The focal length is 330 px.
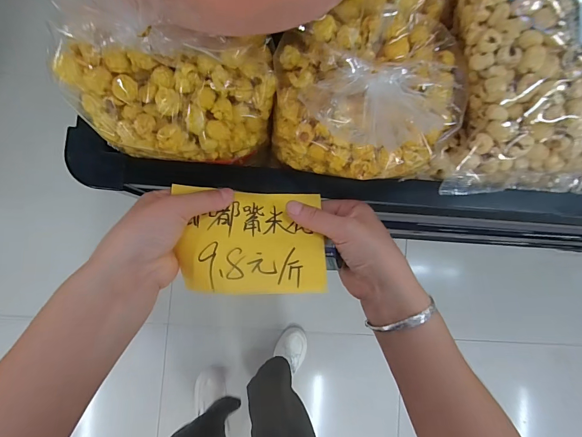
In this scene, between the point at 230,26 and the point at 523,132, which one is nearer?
the point at 230,26

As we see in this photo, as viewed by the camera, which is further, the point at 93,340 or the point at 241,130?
the point at 241,130

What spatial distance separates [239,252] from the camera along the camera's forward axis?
29.1 cm

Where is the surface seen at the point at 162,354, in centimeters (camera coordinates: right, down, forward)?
(-41.9, 44.4, 108.5)

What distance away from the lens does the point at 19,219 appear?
1.380 metres

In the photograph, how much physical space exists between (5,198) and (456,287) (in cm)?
208.0

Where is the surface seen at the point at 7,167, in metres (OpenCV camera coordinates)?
(-1.095, -0.195, 1.290)

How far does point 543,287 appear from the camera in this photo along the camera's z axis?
1379 millimetres

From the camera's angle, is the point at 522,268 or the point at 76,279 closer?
the point at 76,279

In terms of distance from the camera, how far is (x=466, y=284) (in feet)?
5.529

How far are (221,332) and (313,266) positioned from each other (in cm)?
89.3

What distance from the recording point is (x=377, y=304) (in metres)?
0.297

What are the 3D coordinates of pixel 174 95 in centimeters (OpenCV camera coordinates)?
(-9.5, -10.0, 27.2)

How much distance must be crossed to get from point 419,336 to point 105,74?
0.334 meters

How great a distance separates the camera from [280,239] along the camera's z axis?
0.303m

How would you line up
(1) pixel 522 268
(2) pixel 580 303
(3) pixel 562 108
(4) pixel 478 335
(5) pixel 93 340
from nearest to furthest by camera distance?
(5) pixel 93 340 < (3) pixel 562 108 < (2) pixel 580 303 < (1) pixel 522 268 < (4) pixel 478 335

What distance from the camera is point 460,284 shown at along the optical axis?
5.632 feet

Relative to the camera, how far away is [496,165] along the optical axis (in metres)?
0.278

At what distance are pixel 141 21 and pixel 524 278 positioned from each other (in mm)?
1690

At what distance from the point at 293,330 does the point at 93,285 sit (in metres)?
0.932

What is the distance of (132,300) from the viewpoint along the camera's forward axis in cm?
25.6

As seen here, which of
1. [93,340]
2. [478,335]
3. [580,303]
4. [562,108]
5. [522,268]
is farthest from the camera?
[478,335]

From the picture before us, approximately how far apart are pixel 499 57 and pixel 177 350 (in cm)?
112.2
